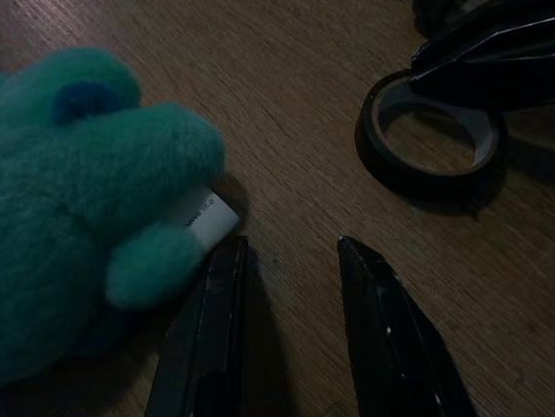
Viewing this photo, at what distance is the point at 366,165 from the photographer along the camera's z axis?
134 millimetres

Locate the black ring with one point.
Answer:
(372,147)

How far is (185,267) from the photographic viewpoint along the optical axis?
3.74 inches

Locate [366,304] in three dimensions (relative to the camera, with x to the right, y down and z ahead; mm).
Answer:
(19, 21, 87)

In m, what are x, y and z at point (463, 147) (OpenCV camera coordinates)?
(0.066, -0.022, 0.142)

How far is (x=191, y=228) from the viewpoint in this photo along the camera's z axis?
0.103 meters

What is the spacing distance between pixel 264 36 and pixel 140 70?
5.1 cm

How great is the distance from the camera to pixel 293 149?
0.137 meters

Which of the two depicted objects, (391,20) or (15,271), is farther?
(391,20)

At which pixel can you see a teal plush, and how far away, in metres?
(56,203), 0.080 metres

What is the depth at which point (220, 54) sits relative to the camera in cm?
15.4

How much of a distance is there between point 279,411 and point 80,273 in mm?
60

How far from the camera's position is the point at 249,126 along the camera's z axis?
14.0cm

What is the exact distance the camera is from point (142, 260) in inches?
3.51

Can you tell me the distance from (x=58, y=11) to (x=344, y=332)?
16.6 cm

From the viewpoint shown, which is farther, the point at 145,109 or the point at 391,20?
the point at 391,20

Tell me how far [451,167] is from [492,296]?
0.044 meters

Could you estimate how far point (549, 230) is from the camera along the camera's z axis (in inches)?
5.13

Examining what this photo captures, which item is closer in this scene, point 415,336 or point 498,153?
point 415,336
